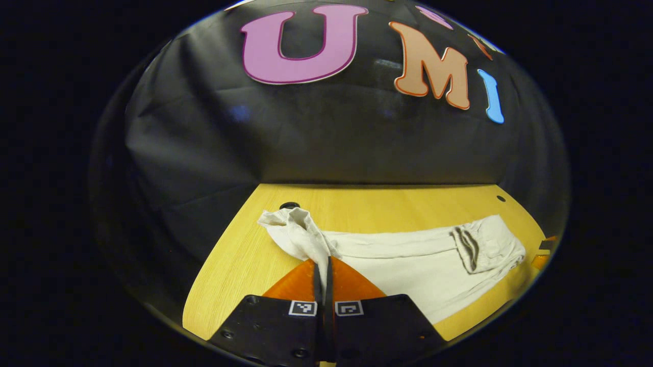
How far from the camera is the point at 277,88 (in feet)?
0.973

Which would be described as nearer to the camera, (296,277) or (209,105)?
(296,277)

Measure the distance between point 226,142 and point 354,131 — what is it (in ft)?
1.140

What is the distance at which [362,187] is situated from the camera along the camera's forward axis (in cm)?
49.5

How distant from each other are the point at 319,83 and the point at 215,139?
0.319 meters

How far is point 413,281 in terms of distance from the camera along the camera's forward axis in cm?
19.7

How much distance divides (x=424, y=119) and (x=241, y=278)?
59.6 centimetres

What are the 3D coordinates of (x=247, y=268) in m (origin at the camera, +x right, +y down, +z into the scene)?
(-0.140, 0.167, 0.234)

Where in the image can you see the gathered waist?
(467, 244)

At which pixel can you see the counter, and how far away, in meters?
(240, 265), 0.239 meters

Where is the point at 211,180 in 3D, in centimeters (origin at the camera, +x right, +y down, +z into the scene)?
(-35.9, -2.4, 42.2)

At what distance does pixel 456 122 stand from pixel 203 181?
33.28 inches

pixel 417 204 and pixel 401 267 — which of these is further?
pixel 417 204

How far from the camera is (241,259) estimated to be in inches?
9.90

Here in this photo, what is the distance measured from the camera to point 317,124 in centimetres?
36.7

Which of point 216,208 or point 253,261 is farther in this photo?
point 216,208

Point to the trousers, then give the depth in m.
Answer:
[407, 258], 0.245 m

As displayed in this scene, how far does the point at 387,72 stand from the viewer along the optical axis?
27.1cm

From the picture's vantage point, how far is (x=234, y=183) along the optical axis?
1.518 ft

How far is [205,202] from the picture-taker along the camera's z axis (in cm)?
44.2
